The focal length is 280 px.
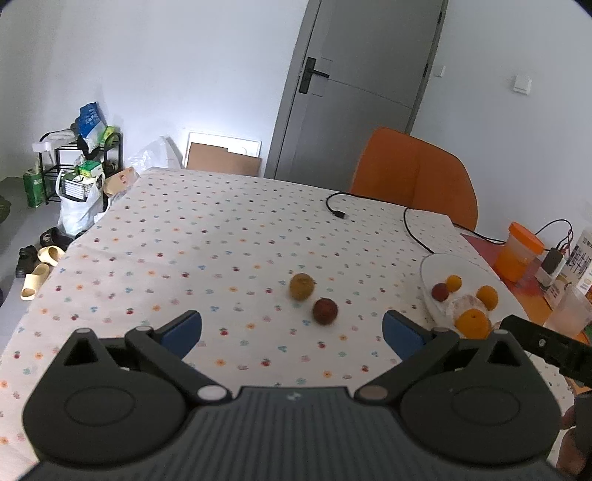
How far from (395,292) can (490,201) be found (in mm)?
1037

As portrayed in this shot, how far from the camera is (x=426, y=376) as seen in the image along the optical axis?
0.067 metres

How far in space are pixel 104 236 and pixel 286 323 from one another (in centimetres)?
24.6

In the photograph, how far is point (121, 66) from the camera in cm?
120.1

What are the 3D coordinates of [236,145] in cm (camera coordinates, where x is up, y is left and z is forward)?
(63.6, 36.4, 161.0)

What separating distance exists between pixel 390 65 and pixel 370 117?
39.6cm

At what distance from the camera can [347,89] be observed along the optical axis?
58.26 inches

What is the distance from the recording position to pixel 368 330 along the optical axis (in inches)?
10.67

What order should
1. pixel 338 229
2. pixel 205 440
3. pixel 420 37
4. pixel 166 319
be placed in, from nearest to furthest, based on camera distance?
pixel 205 440 < pixel 166 319 < pixel 338 229 < pixel 420 37

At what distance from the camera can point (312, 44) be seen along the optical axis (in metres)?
1.300

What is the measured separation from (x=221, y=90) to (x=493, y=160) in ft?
4.993

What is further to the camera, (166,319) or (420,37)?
(420,37)

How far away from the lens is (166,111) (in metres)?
1.434

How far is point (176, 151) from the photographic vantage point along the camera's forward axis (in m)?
1.567

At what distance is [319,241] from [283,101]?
4.596ft

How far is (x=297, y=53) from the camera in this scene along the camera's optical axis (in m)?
1.325

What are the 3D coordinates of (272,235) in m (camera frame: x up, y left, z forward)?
(0.017, 0.030, 0.377)

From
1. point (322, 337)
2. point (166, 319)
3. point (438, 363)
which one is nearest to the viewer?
point (438, 363)

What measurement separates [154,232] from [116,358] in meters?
0.273

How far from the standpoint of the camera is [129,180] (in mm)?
1473

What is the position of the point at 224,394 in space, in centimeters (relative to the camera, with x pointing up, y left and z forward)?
(-3.6, 1.7, 5.9)

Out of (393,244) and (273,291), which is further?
(393,244)
